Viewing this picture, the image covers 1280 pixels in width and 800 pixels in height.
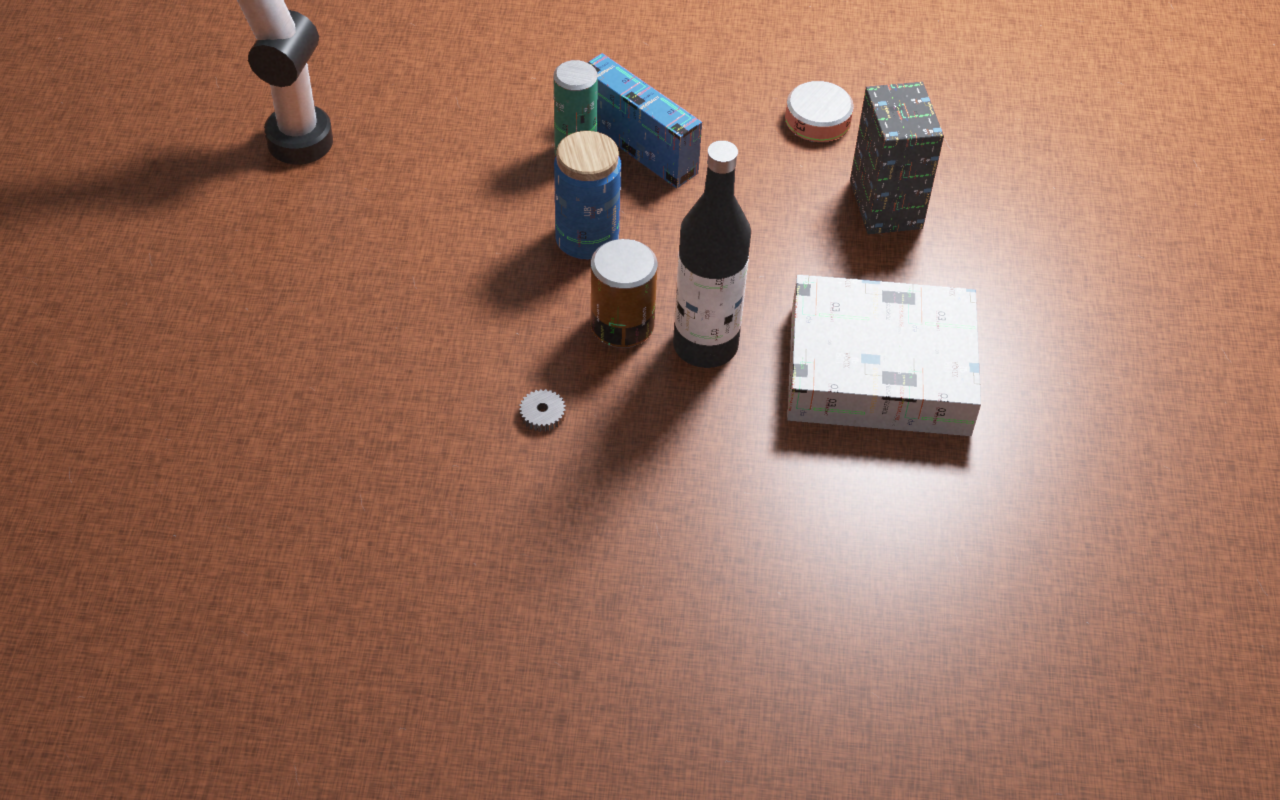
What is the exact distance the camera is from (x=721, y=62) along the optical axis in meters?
2.262

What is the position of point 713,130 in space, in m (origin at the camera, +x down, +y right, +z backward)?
(-0.346, 0.094, -2.180)

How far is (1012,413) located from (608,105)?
2.076 ft

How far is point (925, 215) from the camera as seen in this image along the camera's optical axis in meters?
2.062

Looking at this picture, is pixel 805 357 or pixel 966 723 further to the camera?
pixel 805 357

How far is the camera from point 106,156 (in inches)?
83.53

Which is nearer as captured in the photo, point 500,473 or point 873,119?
point 500,473

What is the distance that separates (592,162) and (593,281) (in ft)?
0.471

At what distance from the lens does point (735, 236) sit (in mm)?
1786

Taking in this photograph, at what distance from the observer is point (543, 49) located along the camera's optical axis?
2269 mm

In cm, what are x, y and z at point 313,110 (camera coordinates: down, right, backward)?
(-35.7, -40.3, -209.8)

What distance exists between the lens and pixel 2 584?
173.5 cm

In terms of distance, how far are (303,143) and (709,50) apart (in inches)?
22.06

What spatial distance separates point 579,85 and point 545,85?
0.679 feet

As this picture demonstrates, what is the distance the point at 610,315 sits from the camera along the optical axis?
1.906m

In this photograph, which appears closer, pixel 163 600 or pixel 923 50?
pixel 163 600

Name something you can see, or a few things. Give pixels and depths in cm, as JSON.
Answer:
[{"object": "box", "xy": [646, 123], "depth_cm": 208.0}, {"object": "bottle", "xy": [712, 267], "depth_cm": 180.4}]

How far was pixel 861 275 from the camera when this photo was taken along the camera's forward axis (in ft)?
6.663
